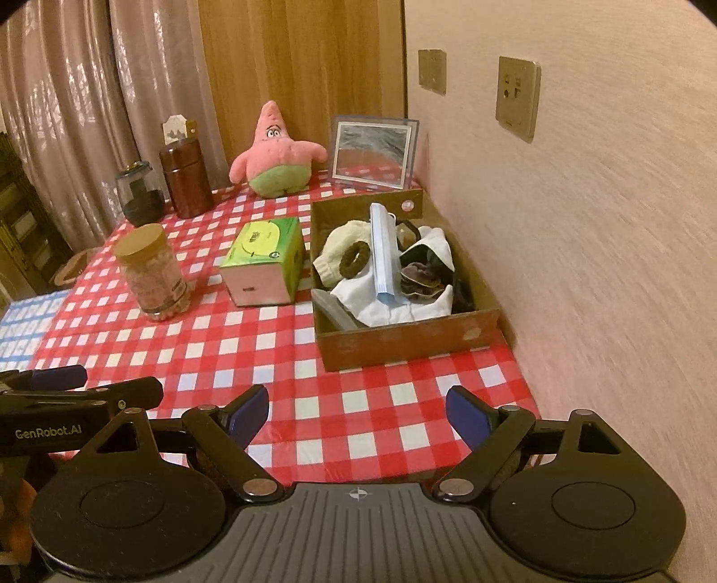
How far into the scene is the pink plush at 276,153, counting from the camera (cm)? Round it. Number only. 71
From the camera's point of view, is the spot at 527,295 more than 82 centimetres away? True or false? False.
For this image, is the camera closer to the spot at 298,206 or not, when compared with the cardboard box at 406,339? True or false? False.
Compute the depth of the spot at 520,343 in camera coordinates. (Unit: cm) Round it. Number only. 39
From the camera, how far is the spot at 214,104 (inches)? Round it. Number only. 28
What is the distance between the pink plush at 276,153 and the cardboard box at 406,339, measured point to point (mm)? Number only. 573
